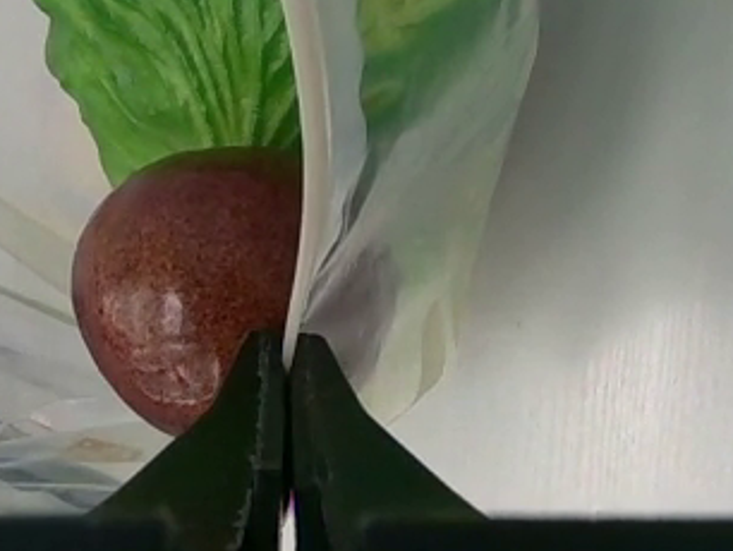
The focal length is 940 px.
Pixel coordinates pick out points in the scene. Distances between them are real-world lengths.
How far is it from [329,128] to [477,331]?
20.4cm

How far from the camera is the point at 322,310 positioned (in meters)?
0.157

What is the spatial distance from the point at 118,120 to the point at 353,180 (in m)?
0.066

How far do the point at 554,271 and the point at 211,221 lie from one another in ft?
0.606

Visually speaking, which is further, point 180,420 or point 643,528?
point 180,420

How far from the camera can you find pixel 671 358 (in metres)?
0.300

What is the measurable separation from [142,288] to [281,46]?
0.054 m

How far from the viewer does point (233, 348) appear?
0.511 feet

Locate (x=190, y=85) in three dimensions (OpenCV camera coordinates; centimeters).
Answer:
(-3.6, -3.8, 18.5)

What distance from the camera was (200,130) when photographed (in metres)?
0.186

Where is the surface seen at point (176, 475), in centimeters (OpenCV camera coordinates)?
(-1.8, 1.9, 8.9)

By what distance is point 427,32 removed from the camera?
16.7 centimetres

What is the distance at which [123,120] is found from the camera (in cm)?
19.4

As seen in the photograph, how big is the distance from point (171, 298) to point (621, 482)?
20.4cm

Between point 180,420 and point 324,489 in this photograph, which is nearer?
point 324,489

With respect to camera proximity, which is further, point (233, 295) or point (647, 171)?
point (647, 171)

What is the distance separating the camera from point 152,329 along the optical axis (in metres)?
0.159

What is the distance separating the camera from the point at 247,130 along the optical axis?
18.2 cm

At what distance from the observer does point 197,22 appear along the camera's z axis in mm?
184

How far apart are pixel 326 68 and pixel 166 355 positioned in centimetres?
5.6

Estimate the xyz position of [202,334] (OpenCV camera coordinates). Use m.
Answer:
(-0.028, 0.010, 0.156)

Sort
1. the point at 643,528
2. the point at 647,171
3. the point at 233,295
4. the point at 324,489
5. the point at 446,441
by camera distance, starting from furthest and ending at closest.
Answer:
the point at 446,441 > the point at 647,171 > the point at 233,295 > the point at 324,489 > the point at 643,528

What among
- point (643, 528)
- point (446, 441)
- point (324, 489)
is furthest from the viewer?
point (446, 441)
